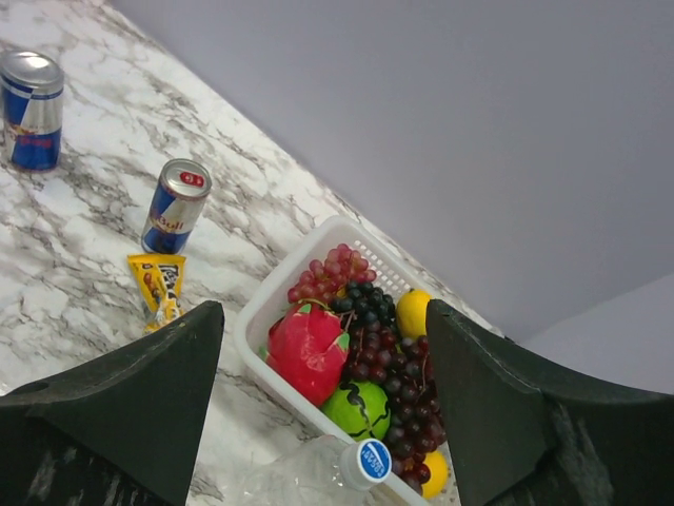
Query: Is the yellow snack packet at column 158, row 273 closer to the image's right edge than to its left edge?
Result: No
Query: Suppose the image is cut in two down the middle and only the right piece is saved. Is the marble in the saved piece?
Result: No
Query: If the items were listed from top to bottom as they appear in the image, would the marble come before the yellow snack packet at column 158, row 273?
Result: Yes
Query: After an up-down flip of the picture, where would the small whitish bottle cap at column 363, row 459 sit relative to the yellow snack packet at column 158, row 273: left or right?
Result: Right
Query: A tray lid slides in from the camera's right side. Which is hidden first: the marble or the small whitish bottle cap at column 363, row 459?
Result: The small whitish bottle cap
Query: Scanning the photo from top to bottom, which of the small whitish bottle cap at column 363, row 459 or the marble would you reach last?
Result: The small whitish bottle cap
